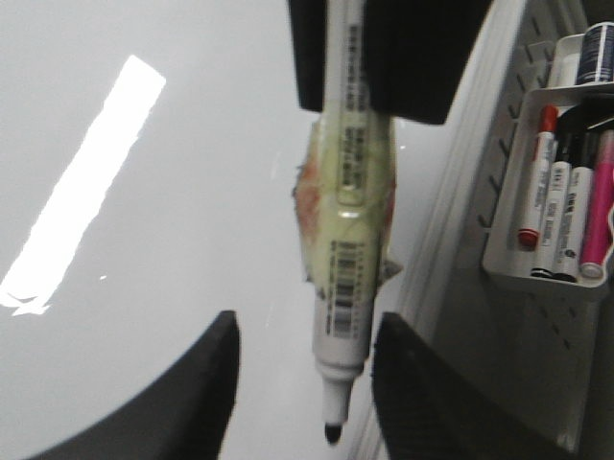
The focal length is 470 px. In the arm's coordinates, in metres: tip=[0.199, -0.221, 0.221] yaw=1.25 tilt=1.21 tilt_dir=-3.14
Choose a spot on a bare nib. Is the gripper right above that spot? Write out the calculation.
Bare nib: at (333, 431)
Spot straight below the gripper: (309, 347)
Gap right in the image ≈ -0.009 m, ignoring height (the point only appears right of the landing spot because of the viewpoint)
Gap up in the image ≈ -0.013 m
Image right, in the arm's axes = (cos(yaw), sin(yaw)) = (cos(1.25), sin(1.25)) = (0.315, 0.949)
Image up, in the arm's axes = (-sin(yaw), cos(yaw)) = (-0.949, 0.315)
Move = gap right × image right + gap up × image up = -0.009 × (0.315, 0.949) + (-0.013) × (-0.949, 0.315) = (0.010, -0.013) m
Goal = tip + move = (0.199, -0.221) + (0.010, -0.013) = (0.209, -0.234) m
Length of the move = √(0.010² + (-0.013)²) = 0.016 m
Lined up (within 0.02 m)? 0.016 < 0.02, so yes
